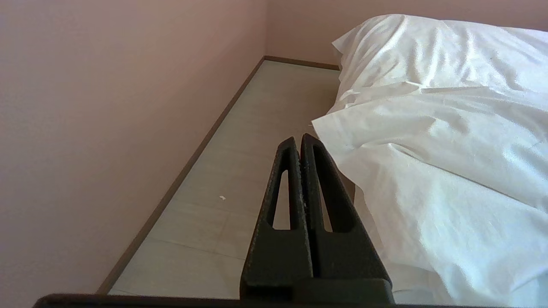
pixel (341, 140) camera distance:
53.3 cm
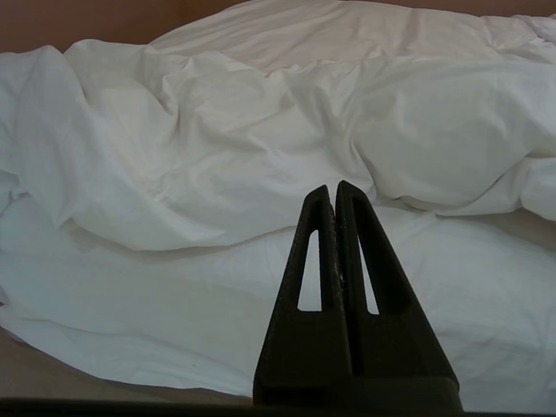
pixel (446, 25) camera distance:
137.4 cm
